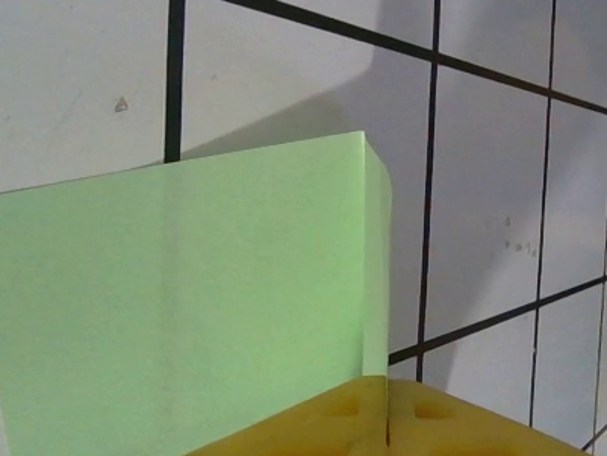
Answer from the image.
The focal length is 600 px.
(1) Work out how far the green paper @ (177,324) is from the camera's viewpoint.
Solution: Approximately 133 mm
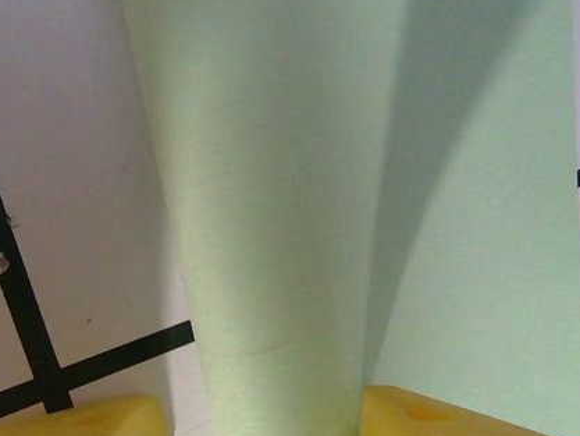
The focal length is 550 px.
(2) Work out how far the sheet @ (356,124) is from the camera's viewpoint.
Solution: Approximately 95 mm
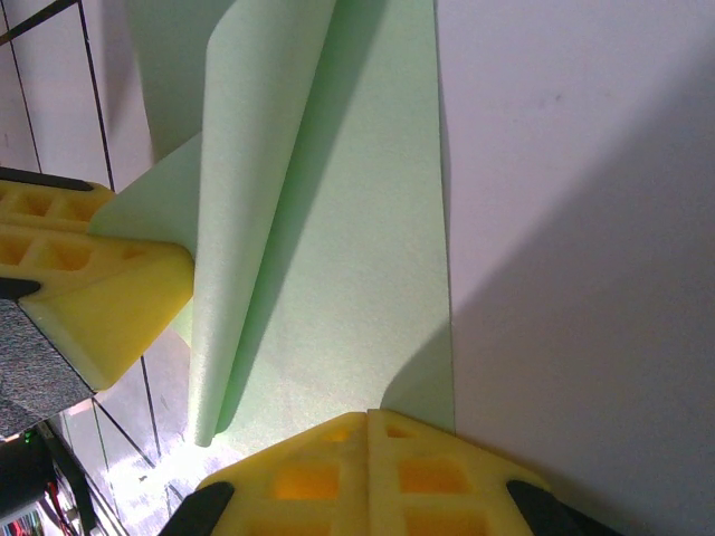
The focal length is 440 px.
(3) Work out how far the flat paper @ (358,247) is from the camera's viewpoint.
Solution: Approximately 85 mm
